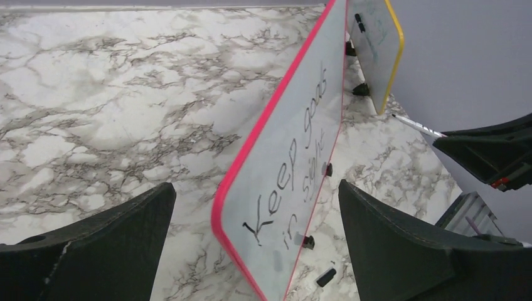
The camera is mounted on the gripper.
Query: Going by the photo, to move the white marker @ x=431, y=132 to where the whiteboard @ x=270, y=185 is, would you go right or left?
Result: left
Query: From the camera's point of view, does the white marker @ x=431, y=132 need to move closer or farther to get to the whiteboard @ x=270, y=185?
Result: closer
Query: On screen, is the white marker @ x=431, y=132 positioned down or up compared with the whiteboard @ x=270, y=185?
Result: up
